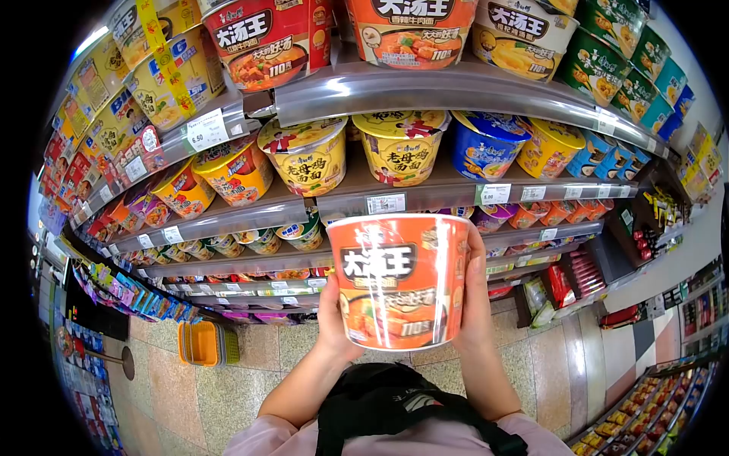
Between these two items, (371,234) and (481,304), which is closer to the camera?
(371,234)

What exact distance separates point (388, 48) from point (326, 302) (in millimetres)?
247

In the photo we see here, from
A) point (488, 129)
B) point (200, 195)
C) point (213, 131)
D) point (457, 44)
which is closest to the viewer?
point (457, 44)

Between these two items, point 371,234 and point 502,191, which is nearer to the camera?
point 371,234

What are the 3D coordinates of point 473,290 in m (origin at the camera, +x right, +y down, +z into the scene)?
(0.083, 0.052, 0.204)

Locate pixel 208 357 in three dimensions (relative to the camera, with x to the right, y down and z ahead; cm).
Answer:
(-122.7, 84.9, 111.1)

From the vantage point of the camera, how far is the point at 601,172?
0.37 meters

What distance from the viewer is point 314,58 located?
0.577 ft

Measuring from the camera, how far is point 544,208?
18.65 inches

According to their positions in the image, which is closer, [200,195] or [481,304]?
[481,304]

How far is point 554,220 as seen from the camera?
0.52 m

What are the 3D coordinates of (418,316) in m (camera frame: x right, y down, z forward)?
(0.026, 0.063, 0.171)

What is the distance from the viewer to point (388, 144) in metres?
0.28

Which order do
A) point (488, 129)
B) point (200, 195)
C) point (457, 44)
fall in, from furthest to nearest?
point (200, 195) → point (488, 129) → point (457, 44)

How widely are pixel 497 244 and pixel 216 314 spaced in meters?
1.51

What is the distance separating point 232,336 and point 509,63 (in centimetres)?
179.0

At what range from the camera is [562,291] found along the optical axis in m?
0.96

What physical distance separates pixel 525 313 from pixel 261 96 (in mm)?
1677

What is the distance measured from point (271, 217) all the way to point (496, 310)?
151.2 centimetres

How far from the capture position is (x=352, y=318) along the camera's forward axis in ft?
0.62

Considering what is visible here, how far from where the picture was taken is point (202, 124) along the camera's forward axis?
6.96 inches

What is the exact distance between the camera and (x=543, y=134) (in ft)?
0.96

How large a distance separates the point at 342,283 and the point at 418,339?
8.3cm
